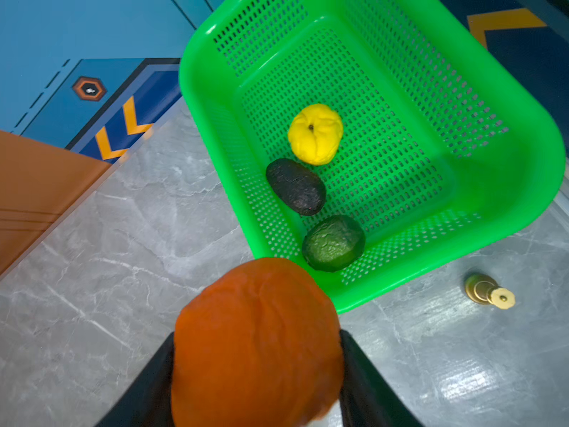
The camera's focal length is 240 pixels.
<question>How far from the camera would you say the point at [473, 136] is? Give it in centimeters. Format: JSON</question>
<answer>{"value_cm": 25.3}</answer>
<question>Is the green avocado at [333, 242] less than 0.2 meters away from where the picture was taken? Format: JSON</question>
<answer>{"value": false}</answer>
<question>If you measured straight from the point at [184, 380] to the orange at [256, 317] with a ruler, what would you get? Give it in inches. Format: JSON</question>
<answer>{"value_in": 1.0}</answer>
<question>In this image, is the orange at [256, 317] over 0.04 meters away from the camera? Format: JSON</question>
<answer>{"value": true}</answer>
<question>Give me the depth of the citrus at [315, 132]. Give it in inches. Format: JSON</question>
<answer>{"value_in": 11.2}</answer>
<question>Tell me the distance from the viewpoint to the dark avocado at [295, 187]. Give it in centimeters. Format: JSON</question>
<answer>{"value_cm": 29.1}</answer>
